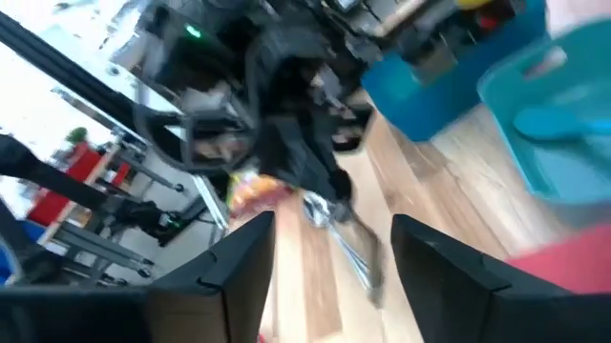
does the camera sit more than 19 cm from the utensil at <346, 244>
yes
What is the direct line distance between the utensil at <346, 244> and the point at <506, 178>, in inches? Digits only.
7.0
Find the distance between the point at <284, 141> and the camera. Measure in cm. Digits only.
24.6
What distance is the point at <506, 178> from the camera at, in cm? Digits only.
27.7
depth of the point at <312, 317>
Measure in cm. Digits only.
33.9
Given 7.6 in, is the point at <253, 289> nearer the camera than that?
yes
